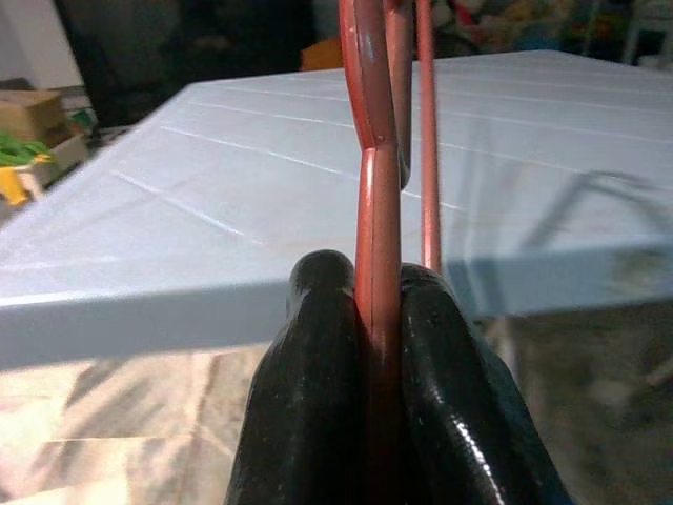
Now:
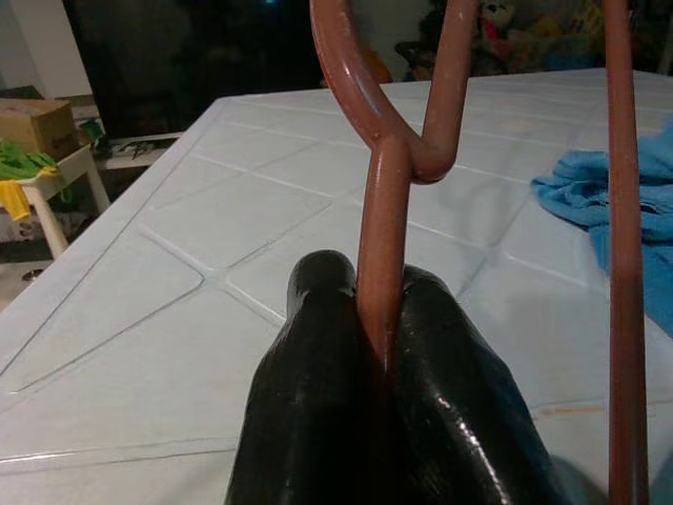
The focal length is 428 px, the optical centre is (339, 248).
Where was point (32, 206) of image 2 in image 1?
[28, 191]
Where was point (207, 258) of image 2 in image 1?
[168, 181]
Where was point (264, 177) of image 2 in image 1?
[221, 134]
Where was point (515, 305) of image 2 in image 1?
hidden
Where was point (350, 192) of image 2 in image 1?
[285, 140]
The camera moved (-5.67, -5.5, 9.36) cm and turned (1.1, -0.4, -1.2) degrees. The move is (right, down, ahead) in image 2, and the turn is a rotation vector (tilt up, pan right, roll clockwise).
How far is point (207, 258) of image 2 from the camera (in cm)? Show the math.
In image 1: (168, 181)
Lens distortion: small
With the camera's turn undone = (168, 181) rotated by (-1.1, 0.4, 1.2) degrees = (173, 186)
Disparity in y = 186 - 258 = -72 px
Pixels from centre = 186 - 248 = -62 px
Depth = (focal length * move down - pixels from centre * move ahead) / disparity = (428 * (-5.5) - (-62) * 9.36) / (-72) = (-2354 - (-580.32)) / (-72) = -1773.68 / (-72) = 24.6 cm
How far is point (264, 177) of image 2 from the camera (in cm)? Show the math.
In image 1: (221, 134)
Lens distortion: small
With the camera's turn undone = (221, 134) rotated by (-1.1, 0.4, 1.2) degrees = (227, 141)
Disparity in x = 227 - 264 = -37 px
Pixels from centre = 227 - 339 = -112 px
Depth = (focal length * move right - pixels from centre * move ahead) / disparity = (428 * (-5.67) - (-112) * 9.36) / (-37) = (-2426.76 - (-1048.32)) / (-37) = -1378.44 / (-37) = 37.3 cm
